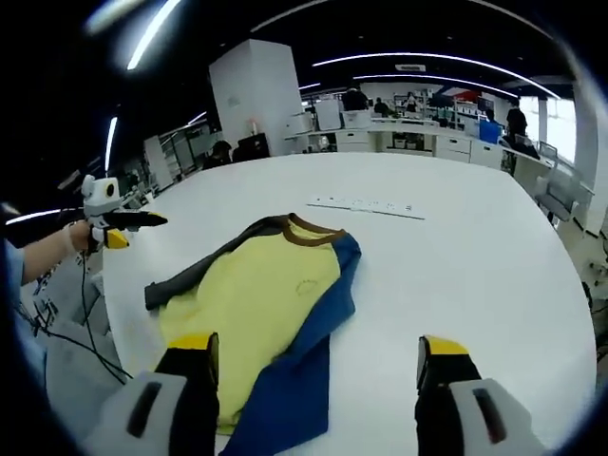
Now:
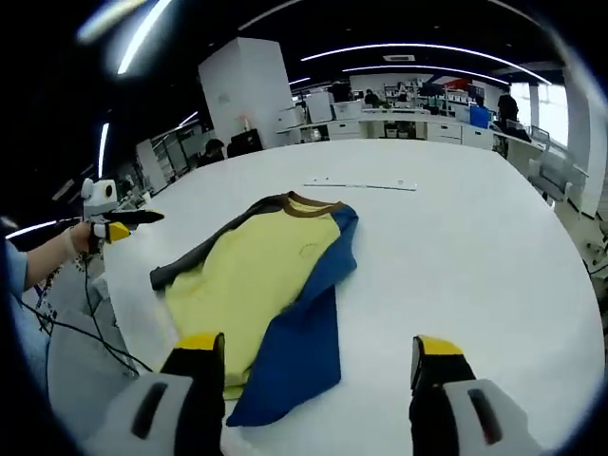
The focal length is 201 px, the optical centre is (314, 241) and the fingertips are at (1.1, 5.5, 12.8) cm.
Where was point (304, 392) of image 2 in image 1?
[292, 440]
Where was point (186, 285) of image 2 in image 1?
[180, 311]
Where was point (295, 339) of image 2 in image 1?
[285, 390]
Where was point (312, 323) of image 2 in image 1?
[302, 376]
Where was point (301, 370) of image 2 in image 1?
[290, 419]
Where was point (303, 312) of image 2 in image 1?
[294, 366]
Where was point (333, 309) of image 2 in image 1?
[326, 359]
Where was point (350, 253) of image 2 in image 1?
[349, 295]
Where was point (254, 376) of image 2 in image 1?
[244, 418]
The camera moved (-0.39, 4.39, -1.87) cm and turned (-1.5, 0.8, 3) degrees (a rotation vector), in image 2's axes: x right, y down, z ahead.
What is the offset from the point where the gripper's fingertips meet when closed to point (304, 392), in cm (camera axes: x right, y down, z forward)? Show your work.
Match in image 1: (292, 440)
Lens distortion: too large to triangulate
Depth by eye ≈ 13.5 cm
Right of the camera ≈ -0.8 cm
Down from the camera ≈ 12.8 cm
Offset = (right, down, depth) - fingertips = (-0.8, 12.8, 13.5) - (1.1, 5.5, 12.8) = (-1.9, 7.3, 0.7) cm
Between the fingers? no
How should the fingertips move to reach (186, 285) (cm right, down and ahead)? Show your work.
Match in image 1: (180, 311)
Lens distortion: too large to triangulate
Depth by eye ≈ 27.5 cm
Right of the camera ≈ -20.8 cm
Down from the camera ≈ 7.2 cm
Offset = (right, down, depth) - fingertips = (-20.8, 7.2, 27.5) - (1.1, 5.5, 12.8) = (-21.9, 1.7, 14.7) cm
Between the fingers? no
